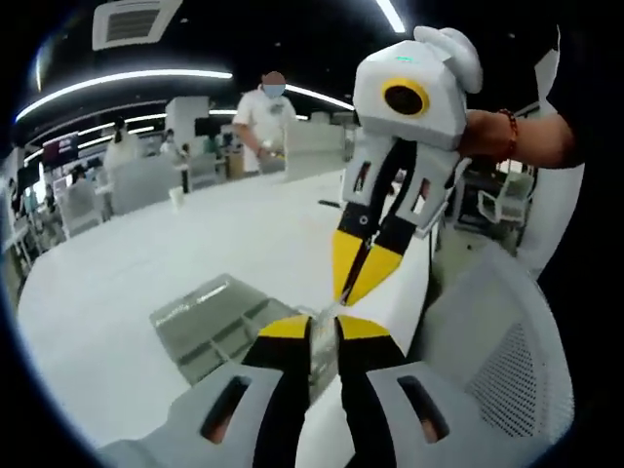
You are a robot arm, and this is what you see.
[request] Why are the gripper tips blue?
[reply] They're yellow and black, not blue.
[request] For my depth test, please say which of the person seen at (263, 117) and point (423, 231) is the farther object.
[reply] the person seen at (263, 117)
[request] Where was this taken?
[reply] In an open office or lab.
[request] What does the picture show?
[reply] Two grippers with colored tips meet over a table beside a gray compartment tray, with people in the room behind.
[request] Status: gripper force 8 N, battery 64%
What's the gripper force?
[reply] 8 N
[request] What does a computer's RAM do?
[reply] It temporarily holds the data and programs the computer is using.
